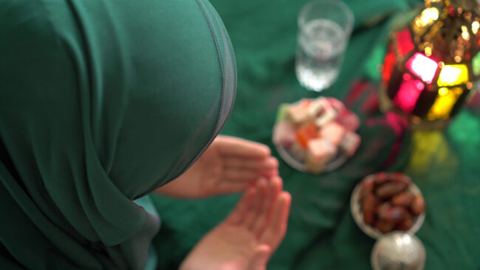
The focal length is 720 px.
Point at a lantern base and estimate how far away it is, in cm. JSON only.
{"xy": [410, 118], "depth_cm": 99.5}
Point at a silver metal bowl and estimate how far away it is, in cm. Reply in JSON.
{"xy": [371, 229], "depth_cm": 104.4}
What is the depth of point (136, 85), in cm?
70.7
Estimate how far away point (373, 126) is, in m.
1.149
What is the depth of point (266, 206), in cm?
101.5
